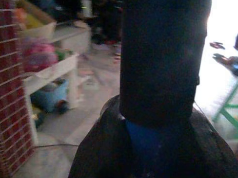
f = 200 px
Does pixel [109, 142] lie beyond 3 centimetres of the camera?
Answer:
Yes
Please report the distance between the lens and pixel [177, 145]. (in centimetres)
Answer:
Estimated at 6.7 centimetres.
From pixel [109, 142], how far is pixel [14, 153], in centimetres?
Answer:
Best guess: 102.4 centimetres.
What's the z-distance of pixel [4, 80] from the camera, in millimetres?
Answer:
The depth is 767 millimetres.
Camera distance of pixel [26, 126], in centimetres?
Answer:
About 96.3 centimetres from the camera.
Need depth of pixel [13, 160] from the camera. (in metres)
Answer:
Roughly 0.929 metres.
